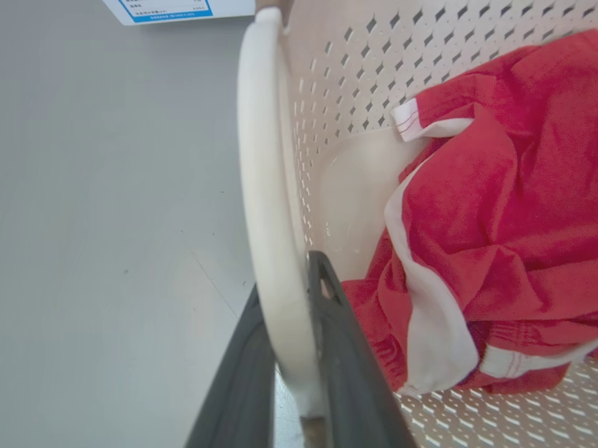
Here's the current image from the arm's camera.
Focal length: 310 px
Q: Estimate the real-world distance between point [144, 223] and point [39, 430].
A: approx. 19.9 centimeters
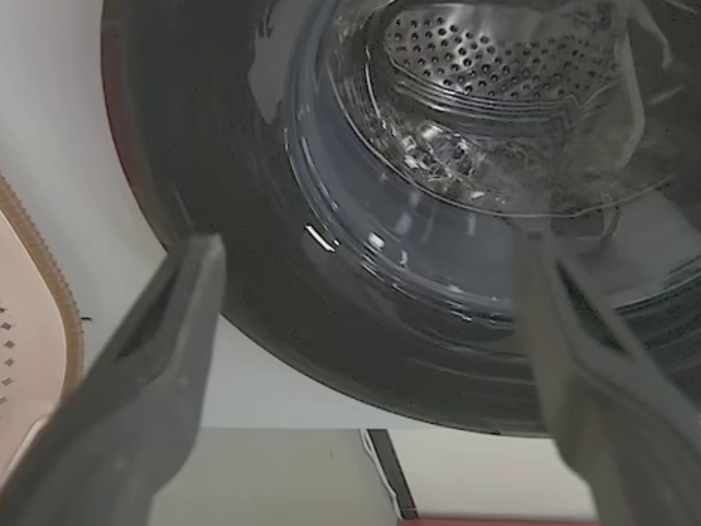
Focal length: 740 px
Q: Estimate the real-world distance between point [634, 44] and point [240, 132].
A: approx. 23.0 centimeters
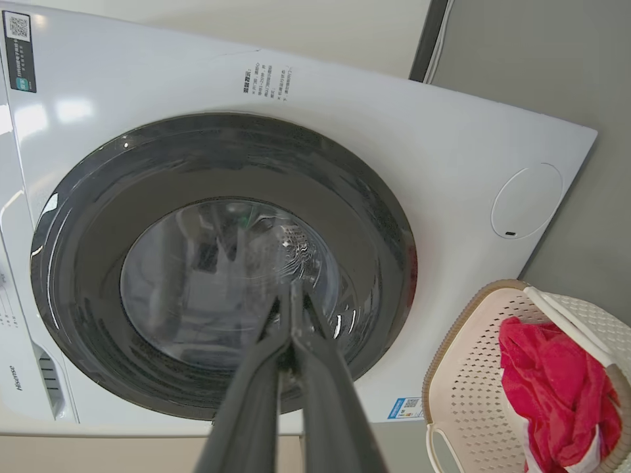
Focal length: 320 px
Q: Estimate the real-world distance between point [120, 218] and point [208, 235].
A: approx. 11.1 centimeters
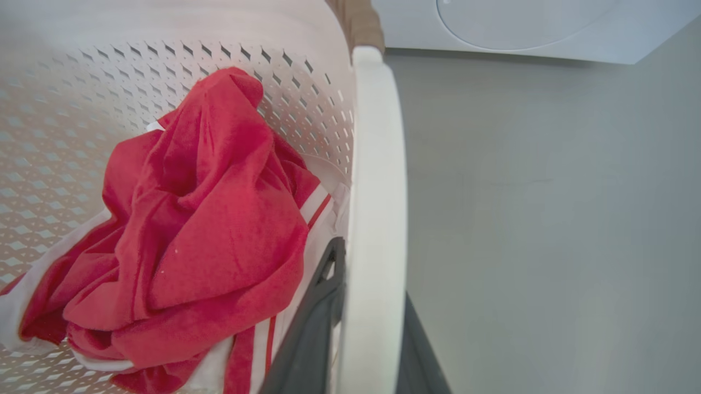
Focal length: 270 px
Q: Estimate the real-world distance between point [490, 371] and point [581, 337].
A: approx. 7.0 centimeters
